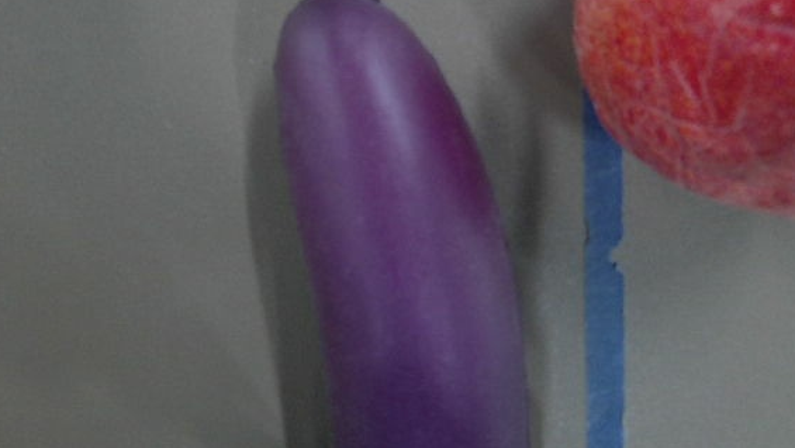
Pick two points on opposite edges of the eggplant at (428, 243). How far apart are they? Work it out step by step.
True size: about 3.9 cm
Edges: (308, 262), (502, 232)
Apparent size = sqrt((502 - 308)^2 + (262 - 232)^2) = 196 px
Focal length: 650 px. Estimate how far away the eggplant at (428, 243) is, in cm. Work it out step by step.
Depth = focal length * true size / apparent size = 650 * 3.9 / 196 = 12.9 cm
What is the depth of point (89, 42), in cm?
14.6
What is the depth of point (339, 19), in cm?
12.4
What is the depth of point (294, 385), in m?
0.154
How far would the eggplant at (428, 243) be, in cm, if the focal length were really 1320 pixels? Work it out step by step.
Depth = focal length * true size / apparent size = 1320 * 3.9 / 196 = 26.3 cm
